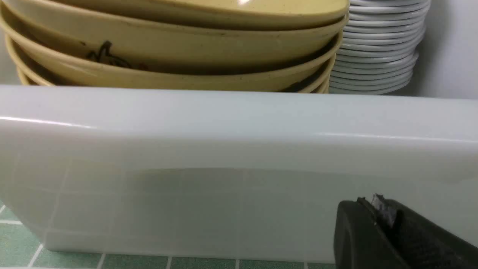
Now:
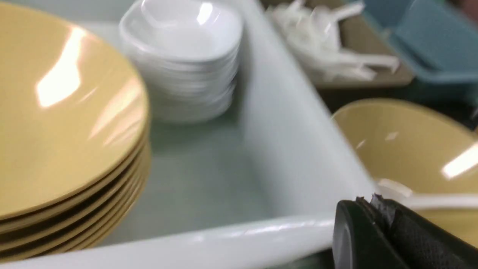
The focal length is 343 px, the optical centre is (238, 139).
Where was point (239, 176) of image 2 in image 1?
hidden
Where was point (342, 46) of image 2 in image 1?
out of view
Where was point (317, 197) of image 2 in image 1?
out of view
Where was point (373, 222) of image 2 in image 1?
on the gripper
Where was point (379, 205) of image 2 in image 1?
on the gripper
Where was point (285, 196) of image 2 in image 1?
out of view
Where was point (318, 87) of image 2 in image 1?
out of view
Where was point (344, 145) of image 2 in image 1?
out of view
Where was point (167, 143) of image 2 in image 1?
hidden
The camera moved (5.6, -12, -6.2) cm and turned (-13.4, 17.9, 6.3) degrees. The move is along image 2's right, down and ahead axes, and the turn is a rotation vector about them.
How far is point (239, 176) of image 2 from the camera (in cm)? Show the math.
Match in image 1: hidden, so can't triangulate
Estimated depth ~ 42.1 cm
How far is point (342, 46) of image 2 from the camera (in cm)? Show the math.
Match in image 1: out of view, so can't triangulate
Estimated depth ~ 61.0 cm
